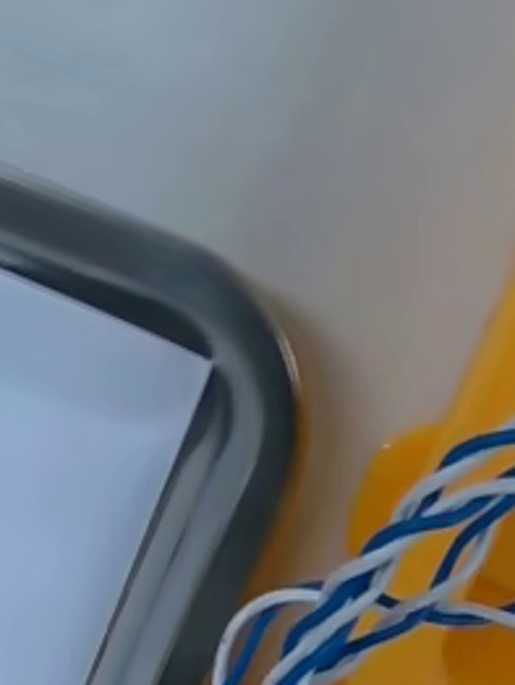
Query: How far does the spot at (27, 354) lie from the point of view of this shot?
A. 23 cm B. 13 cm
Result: A.
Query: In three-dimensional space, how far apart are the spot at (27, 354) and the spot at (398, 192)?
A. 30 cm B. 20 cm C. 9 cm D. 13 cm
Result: C.
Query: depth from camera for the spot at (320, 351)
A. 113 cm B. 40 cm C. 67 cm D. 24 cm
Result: D.
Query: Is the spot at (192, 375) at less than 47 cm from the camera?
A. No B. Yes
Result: B.
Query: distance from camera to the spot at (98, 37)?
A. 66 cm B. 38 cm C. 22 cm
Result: C.
